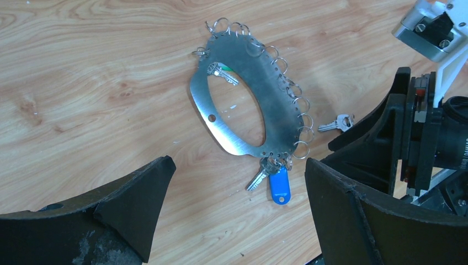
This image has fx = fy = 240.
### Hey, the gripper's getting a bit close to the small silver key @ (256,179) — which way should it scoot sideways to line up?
Right.

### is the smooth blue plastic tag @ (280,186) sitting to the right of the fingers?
Yes.

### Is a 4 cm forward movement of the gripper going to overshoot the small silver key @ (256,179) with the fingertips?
No.

